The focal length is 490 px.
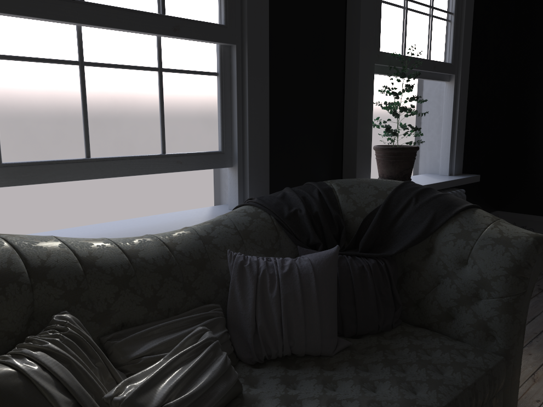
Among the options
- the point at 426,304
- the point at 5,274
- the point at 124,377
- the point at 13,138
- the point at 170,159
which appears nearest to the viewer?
the point at 5,274

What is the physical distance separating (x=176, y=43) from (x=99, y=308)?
1538 mm

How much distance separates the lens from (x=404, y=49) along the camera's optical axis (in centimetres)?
412

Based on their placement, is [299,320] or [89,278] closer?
[89,278]

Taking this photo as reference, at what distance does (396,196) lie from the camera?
2577mm

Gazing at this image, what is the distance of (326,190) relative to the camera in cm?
265

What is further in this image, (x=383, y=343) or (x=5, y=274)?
(x=383, y=343)

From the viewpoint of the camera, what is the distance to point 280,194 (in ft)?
8.63

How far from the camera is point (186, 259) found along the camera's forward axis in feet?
7.00

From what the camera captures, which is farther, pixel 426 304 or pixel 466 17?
pixel 466 17

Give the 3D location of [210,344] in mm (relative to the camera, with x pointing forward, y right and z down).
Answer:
(1793, -226, 524)

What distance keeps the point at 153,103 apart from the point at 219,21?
631 mm

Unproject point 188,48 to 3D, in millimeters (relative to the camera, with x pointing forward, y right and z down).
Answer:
(2722, -465, -864)

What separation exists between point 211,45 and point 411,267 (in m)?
1.67

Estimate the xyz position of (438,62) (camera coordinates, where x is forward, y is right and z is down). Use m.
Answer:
(4.49, 1.53, -1.30)

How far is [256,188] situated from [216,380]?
1.58 meters

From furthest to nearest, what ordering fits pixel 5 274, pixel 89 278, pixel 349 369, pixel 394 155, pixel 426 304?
pixel 394 155, pixel 426 304, pixel 349 369, pixel 89 278, pixel 5 274

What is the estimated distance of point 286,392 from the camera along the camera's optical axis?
1.82 meters

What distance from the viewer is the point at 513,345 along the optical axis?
2190 millimetres

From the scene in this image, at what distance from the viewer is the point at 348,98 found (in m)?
3.74

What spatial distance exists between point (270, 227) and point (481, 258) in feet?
3.32

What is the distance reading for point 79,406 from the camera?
4.54ft

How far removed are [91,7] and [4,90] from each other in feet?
1.79
